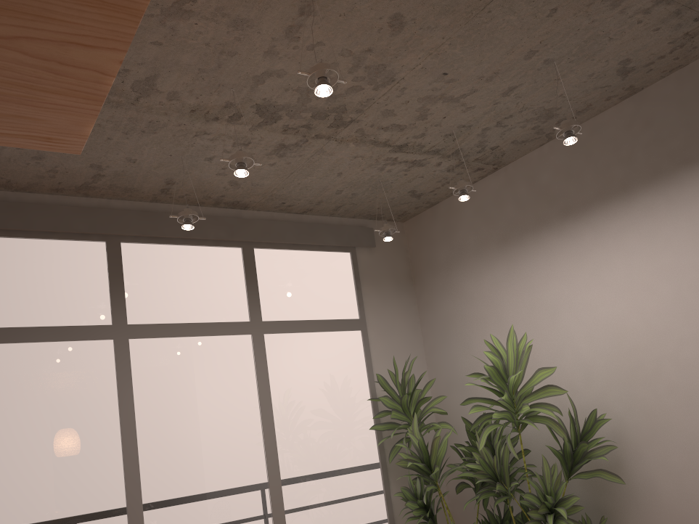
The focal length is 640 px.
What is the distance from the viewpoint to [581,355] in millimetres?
4357

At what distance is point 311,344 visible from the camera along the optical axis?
510 cm

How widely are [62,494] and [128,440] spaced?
51 cm

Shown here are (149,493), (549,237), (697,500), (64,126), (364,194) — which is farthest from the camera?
(364,194)

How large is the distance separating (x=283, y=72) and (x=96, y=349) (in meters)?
2.20

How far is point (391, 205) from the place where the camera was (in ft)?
18.1

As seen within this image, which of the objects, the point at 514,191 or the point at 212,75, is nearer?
the point at 212,75

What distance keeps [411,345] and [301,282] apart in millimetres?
1184

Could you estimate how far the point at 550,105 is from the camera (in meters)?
4.14

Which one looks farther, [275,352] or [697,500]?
[275,352]

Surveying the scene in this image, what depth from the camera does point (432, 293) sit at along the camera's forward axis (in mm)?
5661

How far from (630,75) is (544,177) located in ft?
3.14

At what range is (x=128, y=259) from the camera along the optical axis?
4.49 metres

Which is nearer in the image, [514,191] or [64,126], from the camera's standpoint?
[64,126]

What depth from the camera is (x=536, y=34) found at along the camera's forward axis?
3351 mm

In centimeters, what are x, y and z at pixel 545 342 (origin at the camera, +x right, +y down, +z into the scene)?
(142, 59, 462)

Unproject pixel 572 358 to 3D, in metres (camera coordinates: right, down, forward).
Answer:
(1.55, 0.67, 4.42)

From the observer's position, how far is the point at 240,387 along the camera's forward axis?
4.66 meters

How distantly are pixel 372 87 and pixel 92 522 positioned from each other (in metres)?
3.11

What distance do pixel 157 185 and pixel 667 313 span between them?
3389 mm

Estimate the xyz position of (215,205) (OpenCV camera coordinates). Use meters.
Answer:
(-1.02, -0.43, 4.95)

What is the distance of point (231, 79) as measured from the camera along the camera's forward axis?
3340 mm

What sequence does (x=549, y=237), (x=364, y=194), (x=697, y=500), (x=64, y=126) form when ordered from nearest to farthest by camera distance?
1. (x=64, y=126)
2. (x=697, y=500)
3. (x=549, y=237)
4. (x=364, y=194)
